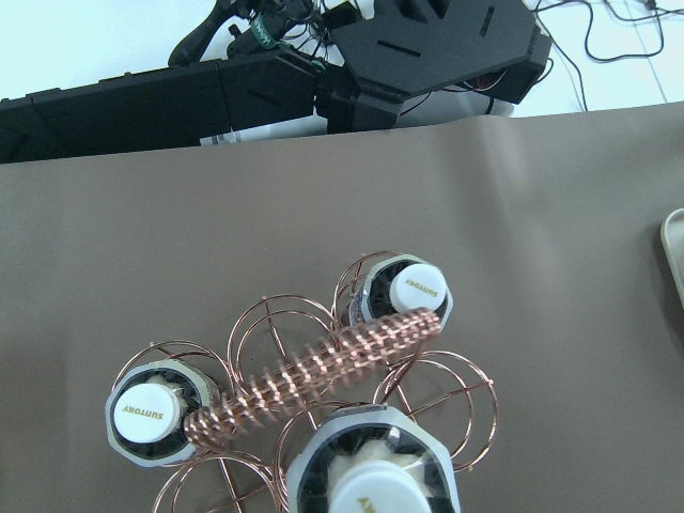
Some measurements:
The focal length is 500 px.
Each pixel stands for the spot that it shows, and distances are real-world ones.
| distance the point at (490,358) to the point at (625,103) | 49 centimetres. |
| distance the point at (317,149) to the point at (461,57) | 20 centimetres. |
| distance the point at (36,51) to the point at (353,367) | 65 centimetres. |
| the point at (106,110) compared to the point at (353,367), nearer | The point at (353,367). |
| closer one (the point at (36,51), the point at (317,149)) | The point at (317,149). |
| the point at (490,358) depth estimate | 50 centimetres. |
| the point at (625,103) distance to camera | 73 centimetres. |
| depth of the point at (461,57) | 57 centimetres. |
